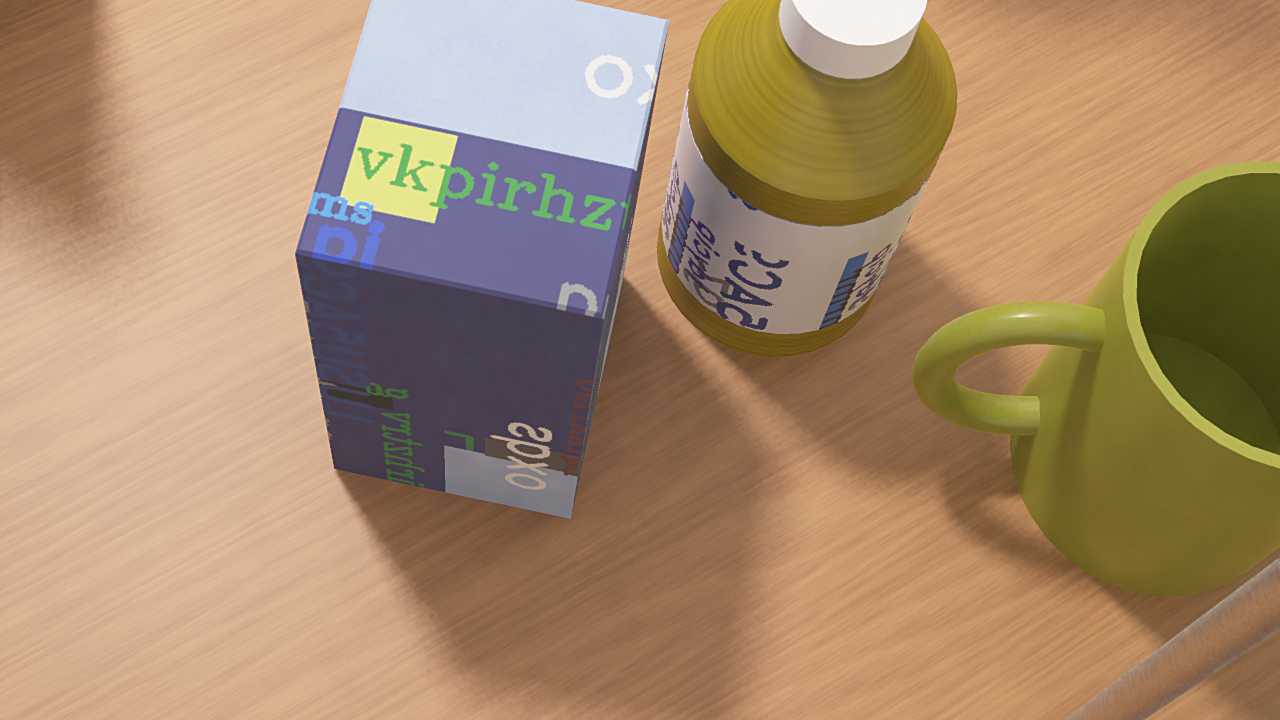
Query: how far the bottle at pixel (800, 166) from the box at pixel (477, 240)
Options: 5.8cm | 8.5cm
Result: 8.5cm
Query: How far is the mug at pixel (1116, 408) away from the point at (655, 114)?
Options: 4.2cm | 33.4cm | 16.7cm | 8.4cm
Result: 16.7cm
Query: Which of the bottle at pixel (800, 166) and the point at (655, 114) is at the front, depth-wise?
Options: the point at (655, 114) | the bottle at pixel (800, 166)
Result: the bottle at pixel (800, 166)
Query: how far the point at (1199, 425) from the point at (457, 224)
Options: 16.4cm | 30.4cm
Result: 16.4cm
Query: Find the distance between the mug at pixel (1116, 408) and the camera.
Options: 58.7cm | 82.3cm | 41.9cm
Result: 41.9cm
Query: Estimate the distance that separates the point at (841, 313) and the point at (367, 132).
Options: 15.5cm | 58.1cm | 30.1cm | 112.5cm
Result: 15.5cm
